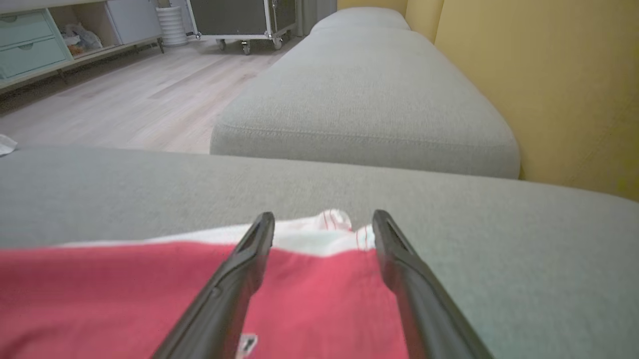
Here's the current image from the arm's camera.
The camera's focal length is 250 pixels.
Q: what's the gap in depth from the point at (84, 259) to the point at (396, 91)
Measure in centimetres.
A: 34.2
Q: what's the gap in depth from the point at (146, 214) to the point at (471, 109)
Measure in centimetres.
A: 24.8
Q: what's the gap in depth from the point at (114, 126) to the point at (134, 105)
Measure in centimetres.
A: 19.2
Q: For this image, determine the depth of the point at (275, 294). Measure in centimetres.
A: 13.4
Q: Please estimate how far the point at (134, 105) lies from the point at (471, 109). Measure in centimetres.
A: 170.6
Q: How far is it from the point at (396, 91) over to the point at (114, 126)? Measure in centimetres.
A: 140.6
